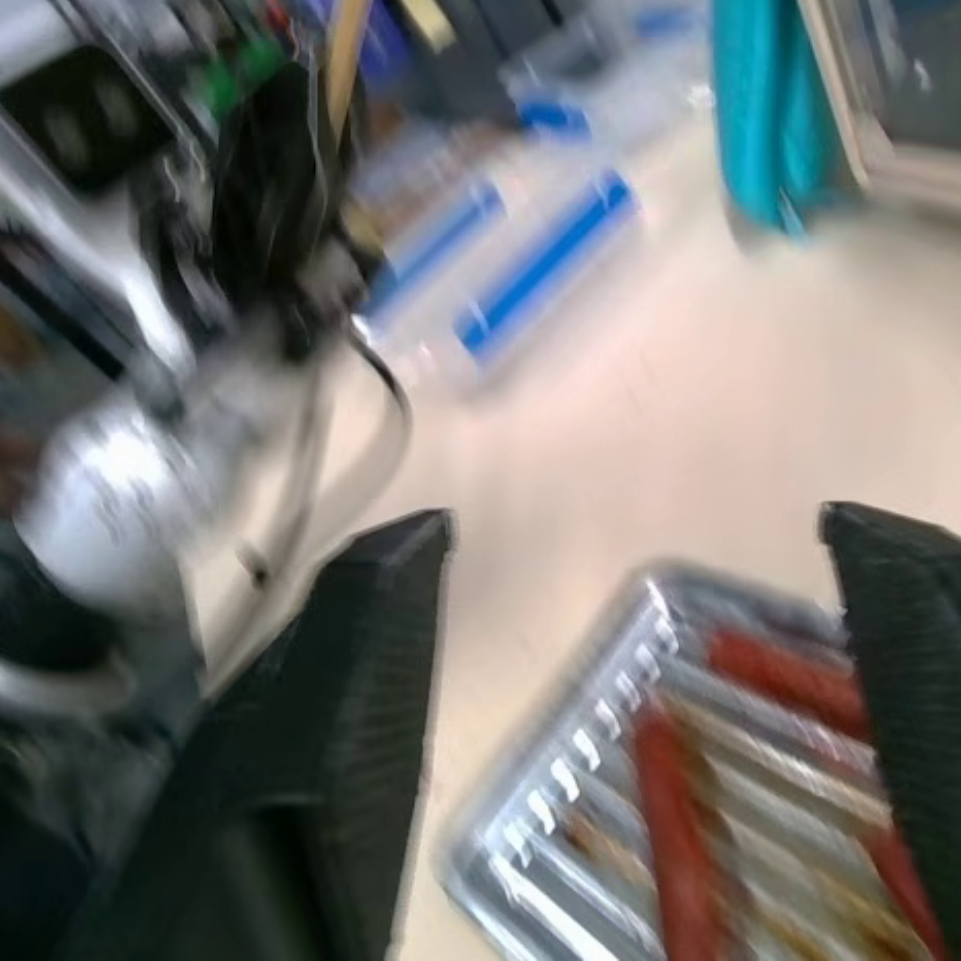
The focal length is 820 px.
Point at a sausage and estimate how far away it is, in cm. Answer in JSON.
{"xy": [689, 883], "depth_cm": 22.9}
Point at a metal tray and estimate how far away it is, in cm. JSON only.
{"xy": [547, 863], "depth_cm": 27.3}
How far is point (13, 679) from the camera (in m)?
0.316
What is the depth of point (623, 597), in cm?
35.1
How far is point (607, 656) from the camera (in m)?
0.328
